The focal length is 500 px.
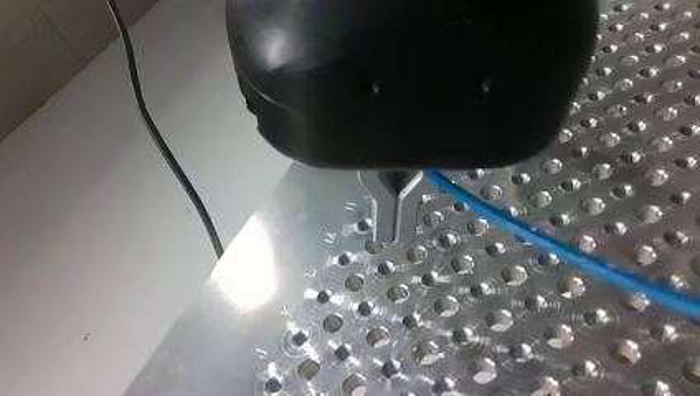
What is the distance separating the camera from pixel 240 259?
0.239 m

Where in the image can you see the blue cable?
(560, 251)

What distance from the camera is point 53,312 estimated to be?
1285mm

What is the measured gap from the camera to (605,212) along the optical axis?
0.199 meters

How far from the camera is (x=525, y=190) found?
0.218m

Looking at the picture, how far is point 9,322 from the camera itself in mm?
1316

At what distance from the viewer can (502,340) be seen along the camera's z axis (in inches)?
6.94

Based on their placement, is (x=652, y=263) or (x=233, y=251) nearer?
(x=652, y=263)

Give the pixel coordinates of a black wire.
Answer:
[160,141]

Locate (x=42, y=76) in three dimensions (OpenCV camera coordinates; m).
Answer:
(-1.322, -0.577, 2.119)

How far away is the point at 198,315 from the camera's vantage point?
0.731 ft

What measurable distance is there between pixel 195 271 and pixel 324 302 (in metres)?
1.101

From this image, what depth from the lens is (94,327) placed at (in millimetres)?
1208

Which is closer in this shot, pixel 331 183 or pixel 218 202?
pixel 331 183

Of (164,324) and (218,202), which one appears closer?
(164,324)

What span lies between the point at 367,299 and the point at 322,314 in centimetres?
1.9

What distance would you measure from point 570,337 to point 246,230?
0.154 metres

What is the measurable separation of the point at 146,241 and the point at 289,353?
128.7cm

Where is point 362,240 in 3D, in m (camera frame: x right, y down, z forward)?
(0.003, 0.012, 0.225)
